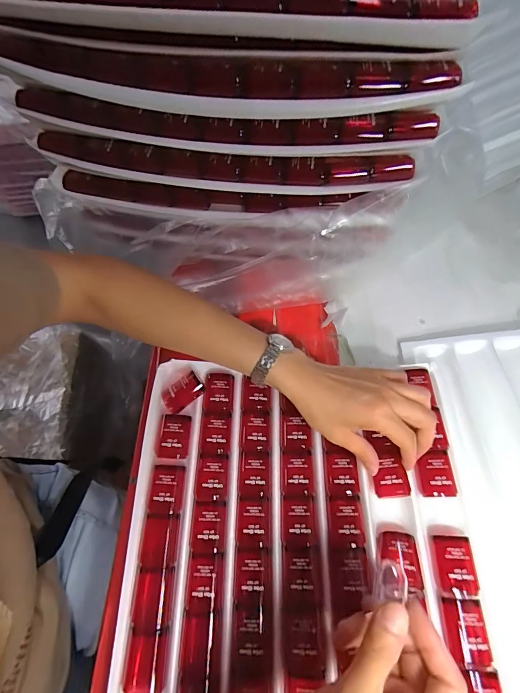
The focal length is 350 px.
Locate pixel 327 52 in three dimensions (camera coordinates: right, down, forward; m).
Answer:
(0.048, -0.211, 0.244)

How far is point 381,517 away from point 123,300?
0.995 ft

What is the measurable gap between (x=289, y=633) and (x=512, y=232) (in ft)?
1.480

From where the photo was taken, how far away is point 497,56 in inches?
17.84

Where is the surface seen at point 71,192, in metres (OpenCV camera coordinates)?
(-0.211, -0.173, 0.384)

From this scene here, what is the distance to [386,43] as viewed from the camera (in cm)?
22.7

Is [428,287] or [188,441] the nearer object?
[188,441]

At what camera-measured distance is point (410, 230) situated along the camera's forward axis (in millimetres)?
390

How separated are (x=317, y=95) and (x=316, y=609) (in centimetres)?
39.9

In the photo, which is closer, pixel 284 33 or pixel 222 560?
pixel 284 33

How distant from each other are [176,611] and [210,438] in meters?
0.138

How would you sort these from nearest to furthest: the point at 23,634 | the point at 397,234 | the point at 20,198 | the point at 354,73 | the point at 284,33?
the point at 284,33, the point at 354,73, the point at 23,634, the point at 397,234, the point at 20,198

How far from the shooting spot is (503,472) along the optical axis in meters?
0.385

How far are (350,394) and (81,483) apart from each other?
346 millimetres

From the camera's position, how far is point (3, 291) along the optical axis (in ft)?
0.768

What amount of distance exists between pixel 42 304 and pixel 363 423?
0.270 m

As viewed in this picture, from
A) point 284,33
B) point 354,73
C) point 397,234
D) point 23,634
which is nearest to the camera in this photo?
point 284,33

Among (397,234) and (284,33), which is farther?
(397,234)

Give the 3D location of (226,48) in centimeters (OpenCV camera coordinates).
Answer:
(-2.5, -21.9, 24.8)

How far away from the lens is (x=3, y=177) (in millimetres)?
1374

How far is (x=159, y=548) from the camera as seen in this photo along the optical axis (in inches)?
12.16

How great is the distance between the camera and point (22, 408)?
0.714m

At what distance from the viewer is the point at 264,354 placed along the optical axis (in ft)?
0.995
